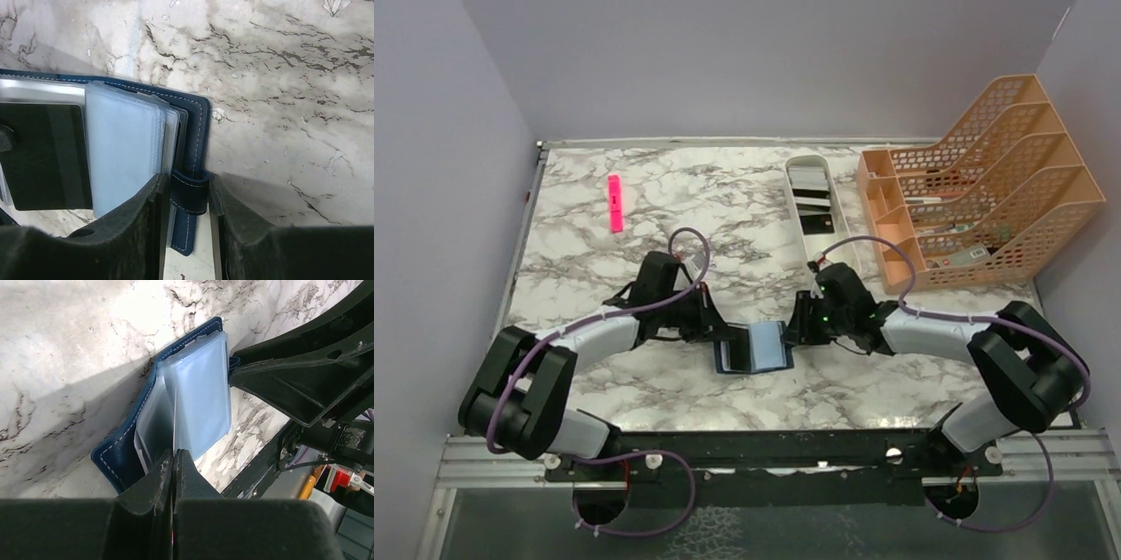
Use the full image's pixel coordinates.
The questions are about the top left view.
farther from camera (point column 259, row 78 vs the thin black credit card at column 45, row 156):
thin black credit card at column 45, row 156
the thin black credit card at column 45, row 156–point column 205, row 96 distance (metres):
0.11
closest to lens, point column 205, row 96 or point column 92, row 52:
point column 205, row 96
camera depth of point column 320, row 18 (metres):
0.11
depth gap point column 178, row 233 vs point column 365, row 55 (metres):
0.08
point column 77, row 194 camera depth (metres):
0.19
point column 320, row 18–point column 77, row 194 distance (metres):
0.18
